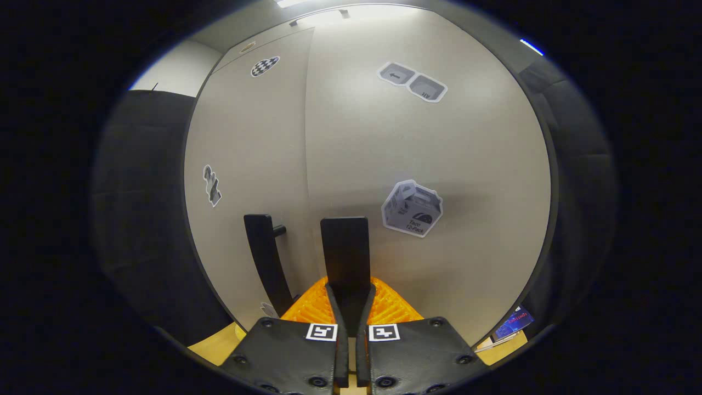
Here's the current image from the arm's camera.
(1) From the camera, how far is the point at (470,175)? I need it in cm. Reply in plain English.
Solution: The camera is separated from the point at (470,175) by 12.2 cm.
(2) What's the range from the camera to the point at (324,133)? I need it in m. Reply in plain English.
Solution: The z-distance from the camera to the point at (324,133) is 0.143 m.
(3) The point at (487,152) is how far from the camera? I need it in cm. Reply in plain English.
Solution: The estimated depth of the point at (487,152) from the camera is 11.5 cm.
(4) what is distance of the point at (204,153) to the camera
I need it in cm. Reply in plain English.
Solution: Measured from the camera, the point at (204,153) is 17.8 cm away.
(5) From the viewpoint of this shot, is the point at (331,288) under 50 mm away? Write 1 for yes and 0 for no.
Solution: 0
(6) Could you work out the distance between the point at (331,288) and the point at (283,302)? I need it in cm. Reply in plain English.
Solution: The Euclidean distance from the point at (331,288) to the point at (283,302) measures 6.5 cm.
